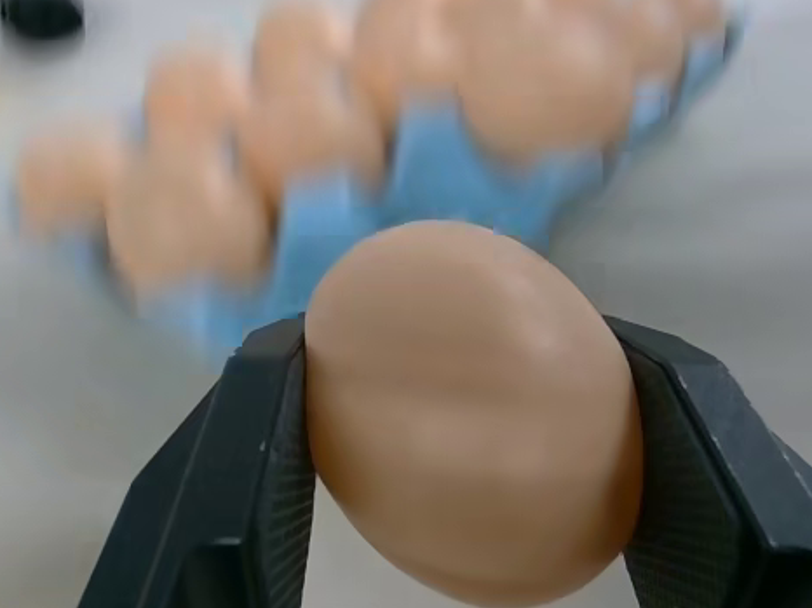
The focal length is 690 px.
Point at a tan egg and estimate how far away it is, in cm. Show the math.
Pixel: (476, 434)
Opposite edges: (307, 418), (636, 411)
Size in the image = sqrt((636 - 307)^2 + (418 - 411)^2) = 329 px
Real size ≈ 3.8 cm
Depth = focal length * real size / size in the image = 690 * 3.8 / 329 = 8.0 cm
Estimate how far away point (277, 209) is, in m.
0.181
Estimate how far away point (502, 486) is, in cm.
7.4
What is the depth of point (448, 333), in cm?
7.9
